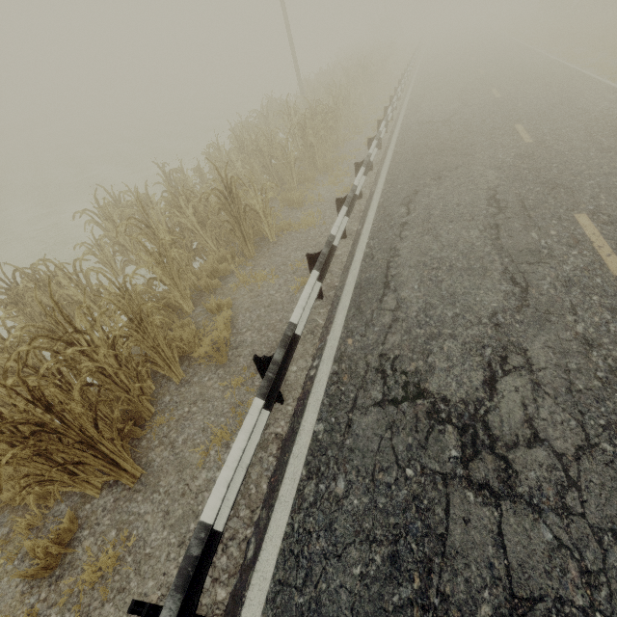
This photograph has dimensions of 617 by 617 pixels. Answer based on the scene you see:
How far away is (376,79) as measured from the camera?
19.9 meters

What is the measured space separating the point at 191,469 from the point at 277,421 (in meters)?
1.08

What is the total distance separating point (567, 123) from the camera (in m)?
8.64

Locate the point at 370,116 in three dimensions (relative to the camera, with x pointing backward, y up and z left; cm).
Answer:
(-1491, 929, -300)

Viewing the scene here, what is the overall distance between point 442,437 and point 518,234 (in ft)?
13.1

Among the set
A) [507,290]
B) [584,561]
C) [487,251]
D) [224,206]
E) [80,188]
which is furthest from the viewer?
[80,188]

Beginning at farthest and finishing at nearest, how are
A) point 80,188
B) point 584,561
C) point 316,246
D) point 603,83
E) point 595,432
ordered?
point 80,188, point 603,83, point 316,246, point 595,432, point 584,561

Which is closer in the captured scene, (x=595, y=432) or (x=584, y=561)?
(x=584, y=561)

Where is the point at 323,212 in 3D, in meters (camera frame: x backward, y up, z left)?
(-7.87, 2.45, -0.38)

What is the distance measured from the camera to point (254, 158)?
9.80 metres

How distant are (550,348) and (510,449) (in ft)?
4.62

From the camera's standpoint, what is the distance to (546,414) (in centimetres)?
299

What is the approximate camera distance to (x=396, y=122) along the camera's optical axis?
12.6 metres

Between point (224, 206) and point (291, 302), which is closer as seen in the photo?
point (291, 302)

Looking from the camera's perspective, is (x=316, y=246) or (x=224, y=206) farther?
(x=316, y=246)

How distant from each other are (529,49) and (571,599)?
28.8 m

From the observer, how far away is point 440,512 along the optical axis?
2592 mm

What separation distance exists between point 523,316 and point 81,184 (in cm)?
2268

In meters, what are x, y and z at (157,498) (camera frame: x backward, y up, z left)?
(-3.33, -2.05, 1.63)

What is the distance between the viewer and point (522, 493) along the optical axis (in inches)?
101

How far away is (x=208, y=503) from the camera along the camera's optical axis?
2258mm
